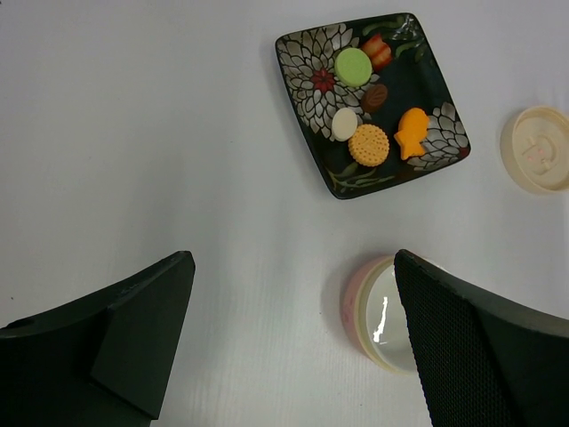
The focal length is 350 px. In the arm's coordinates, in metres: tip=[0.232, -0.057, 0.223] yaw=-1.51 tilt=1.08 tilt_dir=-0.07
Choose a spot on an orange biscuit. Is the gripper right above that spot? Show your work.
Orange biscuit: at (368, 144)
Going straight down, the gripper lands at: (242, 272)
Offset right in the picture ≈ 0.132 m
Offset up in the picture ≈ 0.138 m
Picture right, in the arm's axes = (cos(yaw), sin(yaw)) = (cos(-1.51), sin(-1.51)) = (0.061, -0.998)
Picture up, in the arm's axes = (-sin(yaw), cos(yaw)) = (0.998, 0.061)
Move = offset right * picture right + offset up * picture up = 0.132 * (0.061, -0.998) + 0.138 * (0.998, 0.061) = (0.146, -0.123) m
New position = tip + move = (0.232, -0.057) + (0.146, -0.123) = (0.378, -0.180) m
Length of the move = sqrt(0.146^2 + (-0.123)^2) = 0.191 m
Lined up (within 0.02 m)? 0.191 >= 0.02, so no
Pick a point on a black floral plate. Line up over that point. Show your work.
Black floral plate: at (307, 52)
Going straight down, the gripper lands at: (242, 272)
Offset right in the picture ≈ 0.062 m
Offset up in the picture ≈ 0.239 m
Picture right, in the arm's axes = (cos(yaw), sin(yaw)) = (cos(-1.51), sin(-1.51)) = (0.061, -0.998)
Picture up, in the arm's axes = (-sin(yaw), cos(yaw)) = (0.998, 0.061)
Move = offset right * picture right + offset up * picture up = 0.062 * (0.061, -0.998) + 0.239 * (0.998, 0.061) = (0.242, -0.047) m
New position = tip + move = (0.232, -0.057) + (0.242, -0.047) = (0.474, -0.104) m
Length of the move = sqrt(0.242^2 + (-0.047)^2) = 0.247 m
Already lined up (within 0.02 m)? 0.247 >= 0.02, so no
